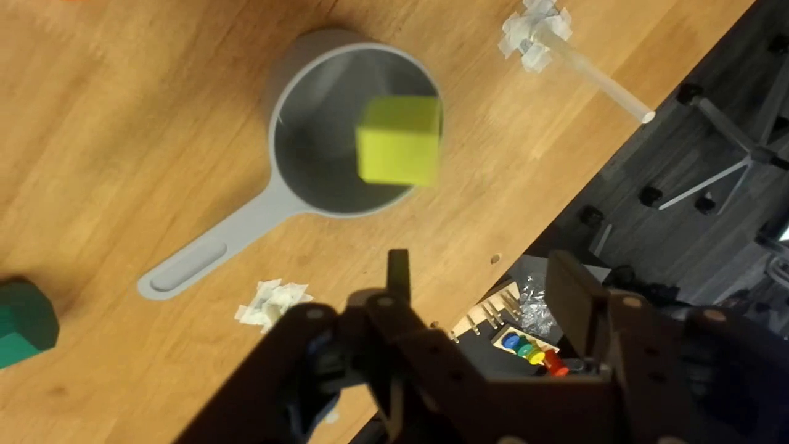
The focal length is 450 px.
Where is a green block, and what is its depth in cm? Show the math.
Position in the image: (28, 319)
Edge pixels: (29, 283), (29, 356)
Apparent span = 356 - 283 = 73 px
True span ~ 3.8 cm
Depth = focal length * true span / apparent span = 450 * 3.8 / 73 = 23.4 cm
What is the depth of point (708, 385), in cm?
11.5
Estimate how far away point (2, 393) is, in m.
0.273
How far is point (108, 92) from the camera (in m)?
0.211
